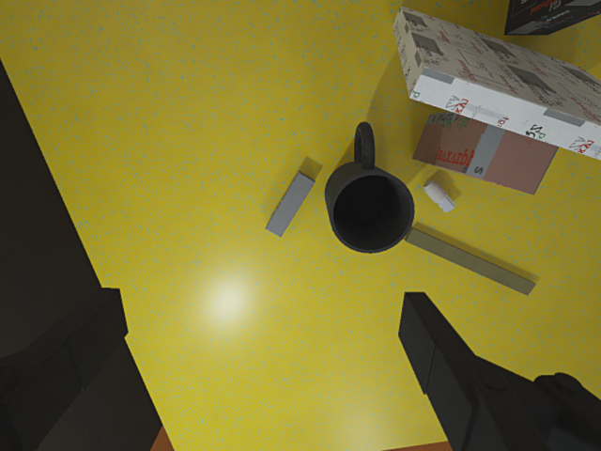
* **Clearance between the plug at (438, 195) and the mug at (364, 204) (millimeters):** 33
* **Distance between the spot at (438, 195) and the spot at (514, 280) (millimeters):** 134
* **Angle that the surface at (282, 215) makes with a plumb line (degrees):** 90
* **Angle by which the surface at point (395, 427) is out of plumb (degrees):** 90
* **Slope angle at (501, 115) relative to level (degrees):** 27
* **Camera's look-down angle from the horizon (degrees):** 73
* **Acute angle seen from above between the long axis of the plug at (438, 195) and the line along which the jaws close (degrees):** 44
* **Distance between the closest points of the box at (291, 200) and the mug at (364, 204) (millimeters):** 12
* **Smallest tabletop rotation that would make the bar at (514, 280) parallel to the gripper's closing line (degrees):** 23
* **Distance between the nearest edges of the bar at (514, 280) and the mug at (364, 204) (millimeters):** 36
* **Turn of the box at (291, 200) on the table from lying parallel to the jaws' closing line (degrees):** 60
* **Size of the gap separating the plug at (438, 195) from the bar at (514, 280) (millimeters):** 29
